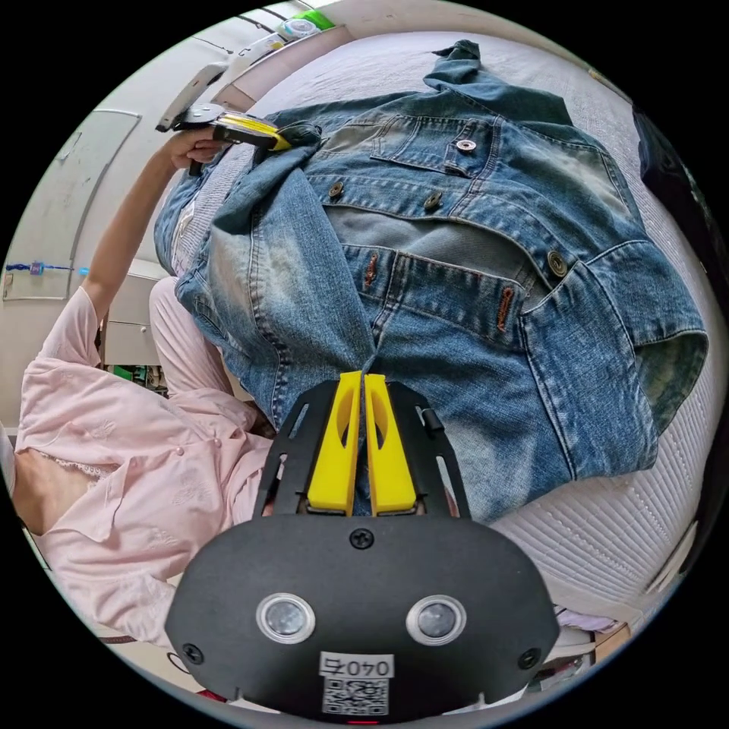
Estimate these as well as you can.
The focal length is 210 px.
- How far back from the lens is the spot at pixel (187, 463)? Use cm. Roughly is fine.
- 30 cm
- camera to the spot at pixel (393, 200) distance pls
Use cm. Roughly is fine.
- 17 cm
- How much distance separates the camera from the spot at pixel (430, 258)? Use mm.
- 154 mm
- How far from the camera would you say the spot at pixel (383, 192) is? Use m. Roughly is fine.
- 0.18 m
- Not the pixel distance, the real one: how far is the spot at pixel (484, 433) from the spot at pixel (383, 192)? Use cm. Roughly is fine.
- 25 cm
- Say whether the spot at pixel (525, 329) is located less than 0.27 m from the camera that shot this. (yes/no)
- Yes
